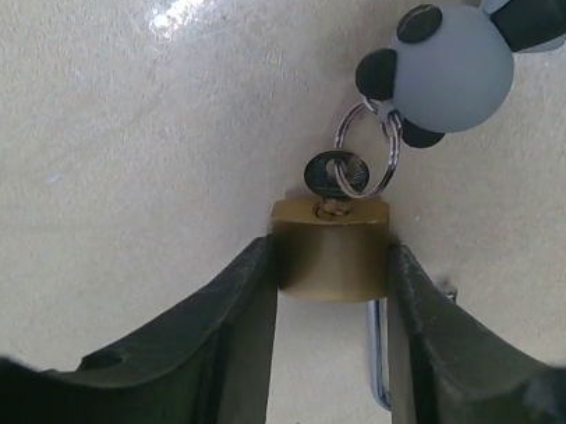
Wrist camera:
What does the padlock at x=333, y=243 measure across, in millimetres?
28 mm
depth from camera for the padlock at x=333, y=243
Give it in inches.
About 5.3 in from the camera.
